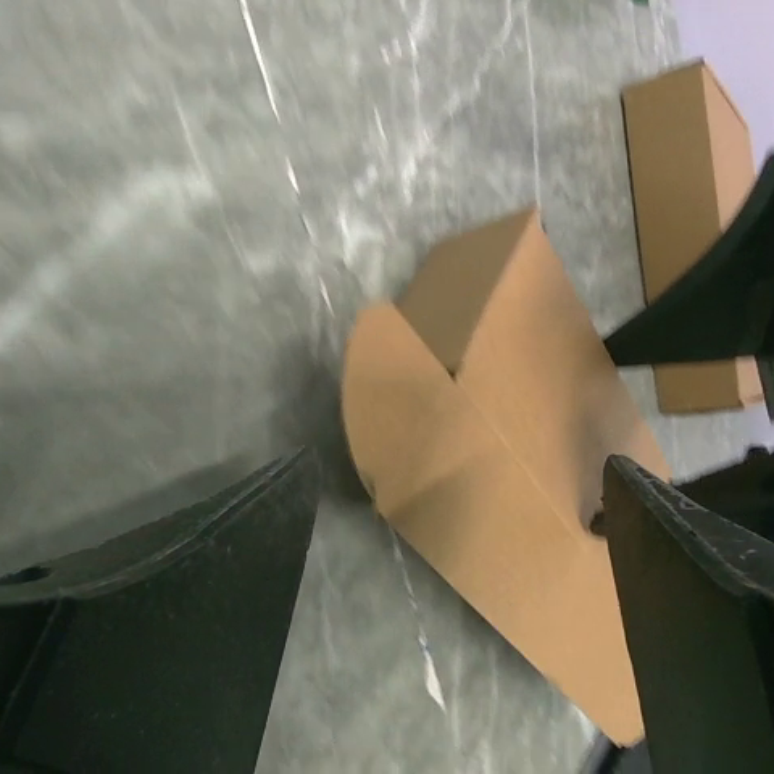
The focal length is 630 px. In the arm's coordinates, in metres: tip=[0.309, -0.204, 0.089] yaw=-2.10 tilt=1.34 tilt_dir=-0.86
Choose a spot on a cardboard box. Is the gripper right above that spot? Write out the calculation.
Cardboard box: pixel (487, 403)
Going straight down, the gripper lands at: (261, 486)
Gap right in the picture ≈ 0.046 m
Gap up in the picture ≈ 0.029 m
Picture right, in the arm's axes = (cos(yaw), sin(yaw)) = (cos(-2.10), sin(-2.10)) = (-0.505, -0.863)
Picture up, in the arm's axes = (-sin(yaw), cos(yaw)) = (0.863, -0.505)
Move = gap right × picture right + gap up × picture up = 0.046 × (-0.505, -0.863) + 0.029 × (0.863, -0.505) = (0.002, -0.054) m
Target = tip + move = (0.309, -0.204) + (0.002, -0.054) = (0.311, -0.258) m
Distance to move = √(0.002² + (-0.054)²) = 0.054 m
Lined up (within 0.02 m)? 0.054 ≥ 0.02, so no
